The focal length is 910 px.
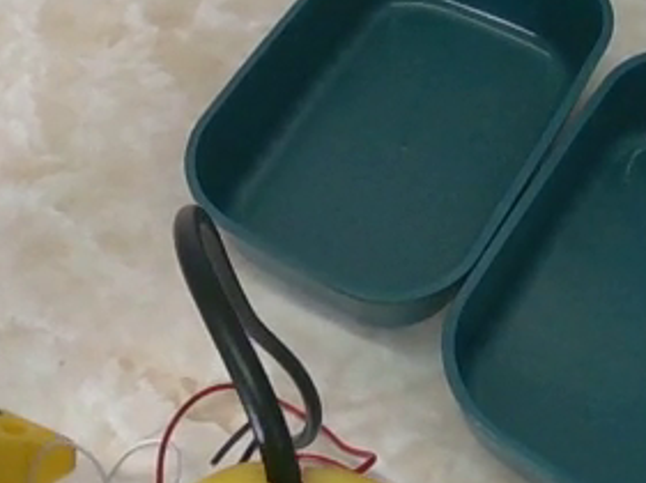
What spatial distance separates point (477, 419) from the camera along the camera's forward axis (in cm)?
39.9

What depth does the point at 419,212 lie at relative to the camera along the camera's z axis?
0.52 metres

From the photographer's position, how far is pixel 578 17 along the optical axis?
0.52 m

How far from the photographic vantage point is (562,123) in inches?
18.31

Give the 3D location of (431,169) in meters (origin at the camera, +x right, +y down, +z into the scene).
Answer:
(0.062, -0.043, 0.530)

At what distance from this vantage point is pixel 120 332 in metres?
0.49

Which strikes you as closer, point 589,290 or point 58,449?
point 58,449

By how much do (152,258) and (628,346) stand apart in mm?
260

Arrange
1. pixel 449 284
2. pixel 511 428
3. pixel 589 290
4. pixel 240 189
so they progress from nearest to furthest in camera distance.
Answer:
pixel 449 284 < pixel 511 428 < pixel 589 290 < pixel 240 189

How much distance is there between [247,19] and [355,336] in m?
0.24

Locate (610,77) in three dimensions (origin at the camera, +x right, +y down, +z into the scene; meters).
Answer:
(0.150, -0.086, 0.476)

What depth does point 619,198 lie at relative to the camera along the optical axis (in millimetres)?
513

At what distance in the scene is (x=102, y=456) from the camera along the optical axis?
0.46 meters

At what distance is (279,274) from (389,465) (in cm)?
10.9

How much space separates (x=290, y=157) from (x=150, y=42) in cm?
13.7

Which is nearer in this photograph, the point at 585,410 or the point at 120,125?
the point at 585,410

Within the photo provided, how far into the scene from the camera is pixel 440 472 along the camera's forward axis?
0.45m

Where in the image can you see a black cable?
(235, 316)
